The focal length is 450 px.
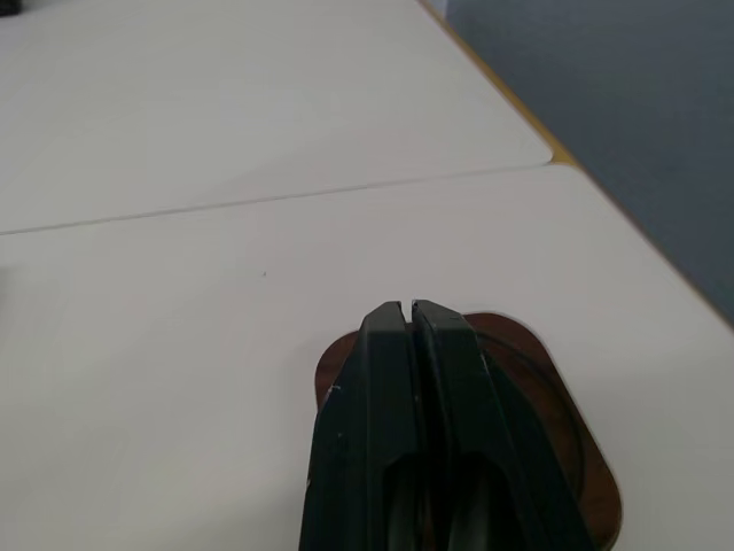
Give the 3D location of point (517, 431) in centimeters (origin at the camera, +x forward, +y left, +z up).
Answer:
(6.2, -2.1, -2.1)

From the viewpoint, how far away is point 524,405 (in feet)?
0.214

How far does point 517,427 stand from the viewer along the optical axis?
62 millimetres

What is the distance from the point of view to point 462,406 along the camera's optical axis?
6.2 cm

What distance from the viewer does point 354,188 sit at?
0.829ft

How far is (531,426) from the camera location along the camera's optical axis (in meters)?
0.063

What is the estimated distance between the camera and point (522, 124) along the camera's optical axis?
1.001 feet

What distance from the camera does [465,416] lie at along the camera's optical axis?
61 mm

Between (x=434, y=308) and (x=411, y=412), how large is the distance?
0.030 metres

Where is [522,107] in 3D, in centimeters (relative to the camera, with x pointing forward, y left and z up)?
(32.5, -11.6, 12.2)

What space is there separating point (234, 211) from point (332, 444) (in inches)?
7.65

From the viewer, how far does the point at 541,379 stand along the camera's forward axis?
14.7 centimetres

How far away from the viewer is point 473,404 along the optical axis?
63mm

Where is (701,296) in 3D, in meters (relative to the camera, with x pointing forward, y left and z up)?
(0.200, -0.152, -0.010)
